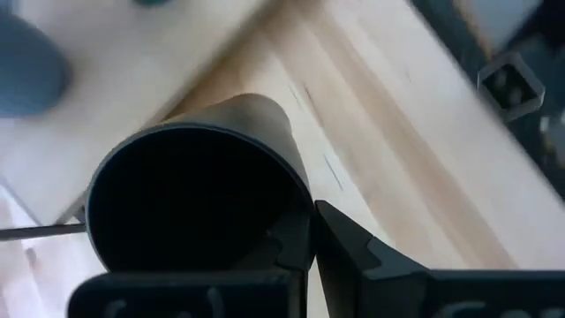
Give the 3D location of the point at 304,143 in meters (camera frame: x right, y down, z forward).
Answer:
(0.018, -0.017, 0.268)

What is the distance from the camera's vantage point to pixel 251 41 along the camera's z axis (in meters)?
0.289

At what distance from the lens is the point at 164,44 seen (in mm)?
247

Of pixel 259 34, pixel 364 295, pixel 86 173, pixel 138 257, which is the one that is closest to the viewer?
pixel 364 295

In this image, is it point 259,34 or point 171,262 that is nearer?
point 171,262

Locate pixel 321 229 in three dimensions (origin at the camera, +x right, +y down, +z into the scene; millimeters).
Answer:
(11, 21, 87)

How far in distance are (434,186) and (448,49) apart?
13.2 centimetres

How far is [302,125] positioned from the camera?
0.271 m

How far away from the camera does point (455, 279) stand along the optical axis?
0.035 metres

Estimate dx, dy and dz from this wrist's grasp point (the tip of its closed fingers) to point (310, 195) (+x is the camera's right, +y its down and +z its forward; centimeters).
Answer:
(-0.2, -0.9, -2.1)

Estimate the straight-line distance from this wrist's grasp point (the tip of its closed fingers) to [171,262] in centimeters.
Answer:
5.9

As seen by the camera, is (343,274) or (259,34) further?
(259,34)

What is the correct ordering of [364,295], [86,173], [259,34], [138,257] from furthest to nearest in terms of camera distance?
[259,34], [86,173], [138,257], [364,295]

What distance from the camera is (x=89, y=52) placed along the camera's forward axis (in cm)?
25.3

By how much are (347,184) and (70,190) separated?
0.770 ft

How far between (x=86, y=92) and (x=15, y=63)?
0.049m

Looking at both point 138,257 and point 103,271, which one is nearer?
point 138,257

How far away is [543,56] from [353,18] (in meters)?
0.156

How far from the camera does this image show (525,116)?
0.228 metres

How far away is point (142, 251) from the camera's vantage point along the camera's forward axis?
10.8 cm

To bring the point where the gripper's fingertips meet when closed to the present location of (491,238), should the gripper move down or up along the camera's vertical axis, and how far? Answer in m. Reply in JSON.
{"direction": "down", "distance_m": 0.046}

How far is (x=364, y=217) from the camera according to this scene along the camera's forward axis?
25.2 centimetres

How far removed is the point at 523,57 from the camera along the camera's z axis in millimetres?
208

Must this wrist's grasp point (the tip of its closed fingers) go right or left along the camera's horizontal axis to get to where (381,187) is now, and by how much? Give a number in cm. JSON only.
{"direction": "right", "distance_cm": 7.6}

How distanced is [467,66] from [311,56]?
14.5cm

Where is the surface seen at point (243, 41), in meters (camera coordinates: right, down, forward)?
(-0.042, -0.122, 0.289)

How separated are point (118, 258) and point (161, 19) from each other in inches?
8.92
